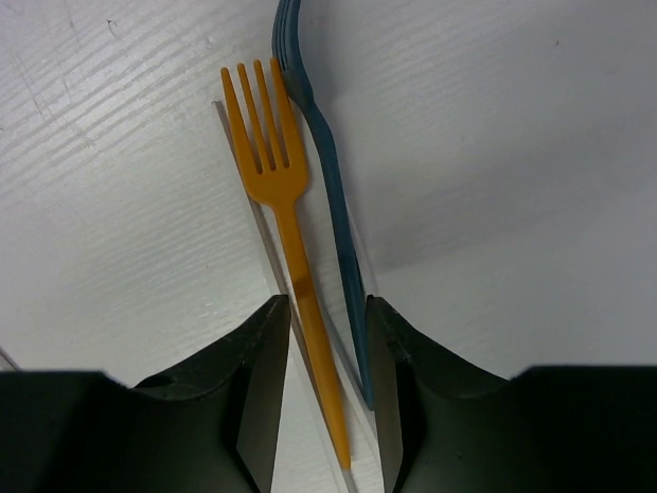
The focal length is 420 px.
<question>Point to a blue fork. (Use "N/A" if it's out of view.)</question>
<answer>(330,173)</answer>
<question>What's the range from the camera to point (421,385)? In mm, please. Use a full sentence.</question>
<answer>The distance between the lens and point (421,385) is 67 mm.</answer>
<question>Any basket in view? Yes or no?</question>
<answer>no</answer>
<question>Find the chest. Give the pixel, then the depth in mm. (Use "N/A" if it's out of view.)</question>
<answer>N/A</answer>
